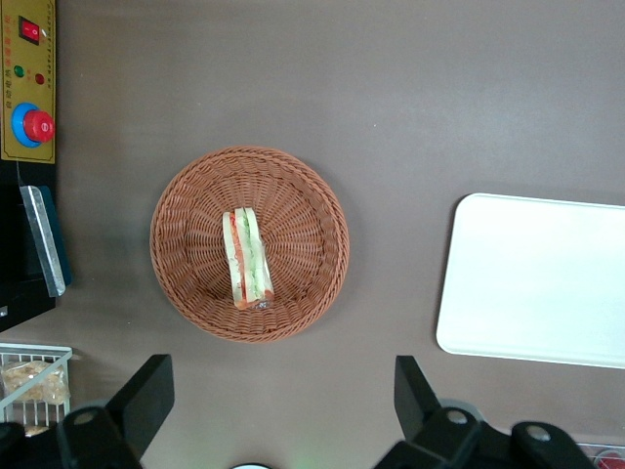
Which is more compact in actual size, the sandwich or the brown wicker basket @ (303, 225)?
sandwich

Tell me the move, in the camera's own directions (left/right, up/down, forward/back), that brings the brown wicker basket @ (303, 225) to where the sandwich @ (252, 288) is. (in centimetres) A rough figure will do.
left 7, down 9, back 7

